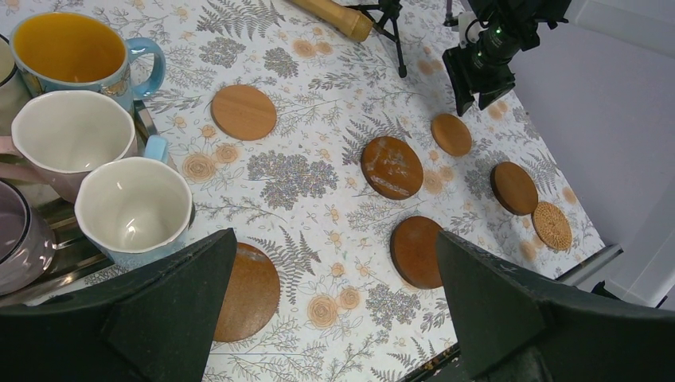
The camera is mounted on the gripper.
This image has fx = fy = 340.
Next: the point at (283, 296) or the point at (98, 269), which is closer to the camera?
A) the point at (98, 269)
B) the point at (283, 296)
A
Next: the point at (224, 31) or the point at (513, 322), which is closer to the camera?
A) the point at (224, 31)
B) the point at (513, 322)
B
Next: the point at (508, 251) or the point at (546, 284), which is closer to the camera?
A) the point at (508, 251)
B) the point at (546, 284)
B
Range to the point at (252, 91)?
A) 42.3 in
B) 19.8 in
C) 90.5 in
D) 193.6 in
B
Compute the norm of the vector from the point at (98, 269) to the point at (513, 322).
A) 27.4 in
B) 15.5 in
B
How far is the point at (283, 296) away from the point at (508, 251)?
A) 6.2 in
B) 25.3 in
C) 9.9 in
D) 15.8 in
D
